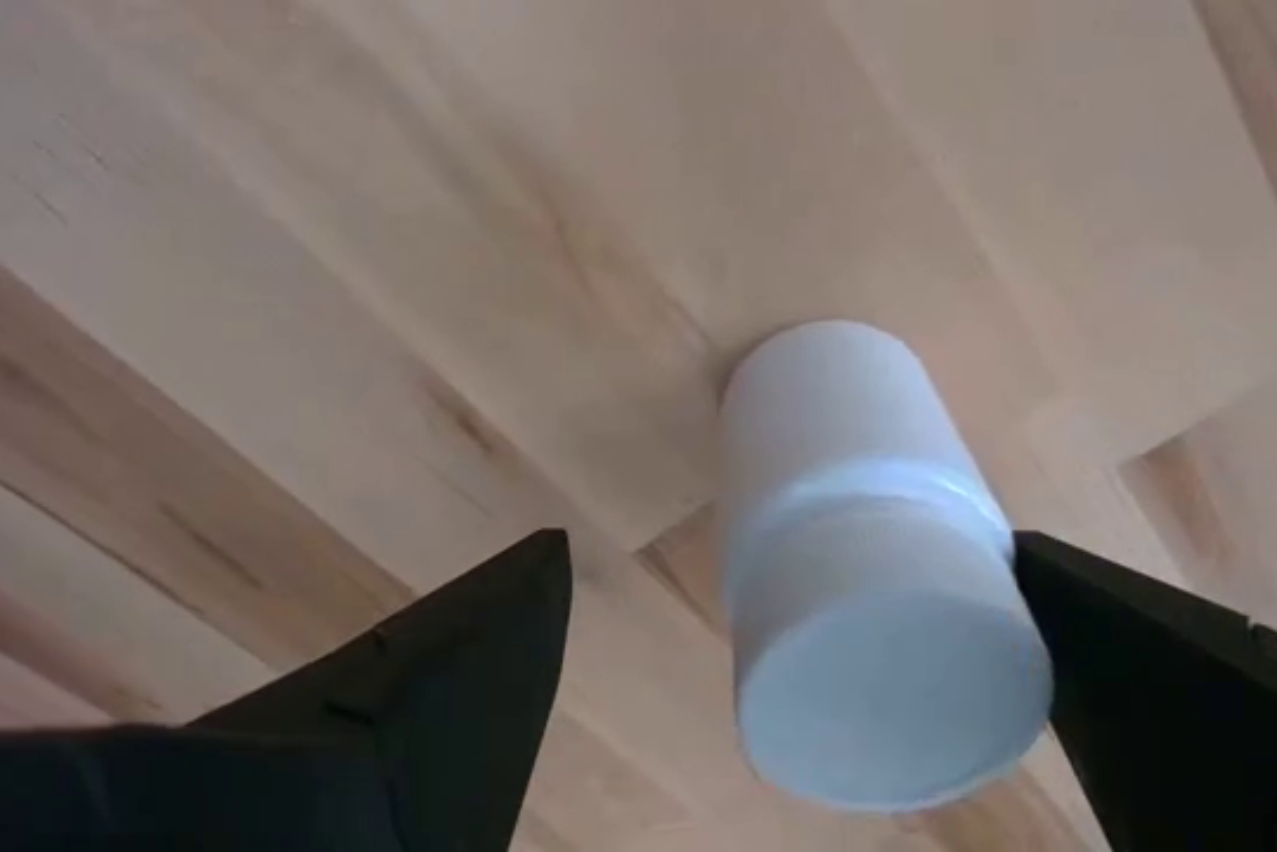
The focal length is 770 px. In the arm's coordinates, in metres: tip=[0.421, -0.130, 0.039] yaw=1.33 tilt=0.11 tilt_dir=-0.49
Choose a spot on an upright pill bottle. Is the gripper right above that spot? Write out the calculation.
Upright pill bottle: at (869, 569)
Where the gripper would land: (797, 559)
Offset right in the image ~ 0.005 m
Offset up in the image ~ 0.017 m
Image right, in the arm's axes = (cos(yaw), sin(yaw)) = (cos(1.33), sin(1.33)) = (0.238, 0.971)
Image up, in the arm's axes = (-sin(yaw), cos(yaw)) = (-0.971, 0.238)
Move = offset right * image right + offset up * image up = 0.005 * (0.238, 0.971) + 0.017 * (-0.971, 0.238) = (-0.015, 0.009) m
Goal = tip + move = (0.421, -0.130) + (-0.015, 0.009) = (0.406, -0.121) m
Distance to move = sqrt((-0.015)**2 + 0.009**2) = 0.017 m
Lined up (within 0.02 m)? 0.017 < 0.02, so yes
